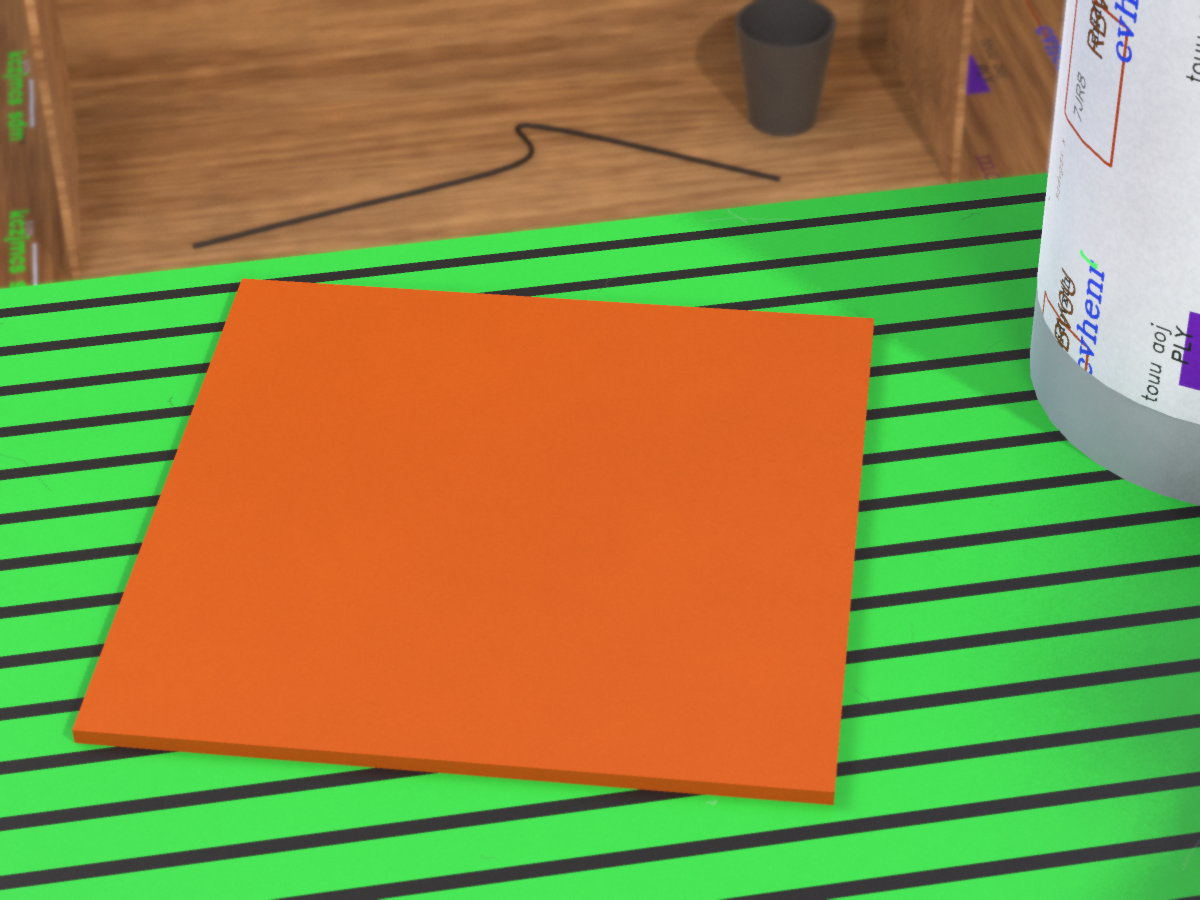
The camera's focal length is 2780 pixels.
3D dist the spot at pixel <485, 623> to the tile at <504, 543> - 1.7 cm
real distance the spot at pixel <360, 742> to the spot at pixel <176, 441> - 7.4 cm
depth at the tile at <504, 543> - 40.1 cm
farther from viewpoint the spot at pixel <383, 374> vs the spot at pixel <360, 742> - the spot at pixel <383, 374>
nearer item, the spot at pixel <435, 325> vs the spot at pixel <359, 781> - the spot at pixel <359, 781>
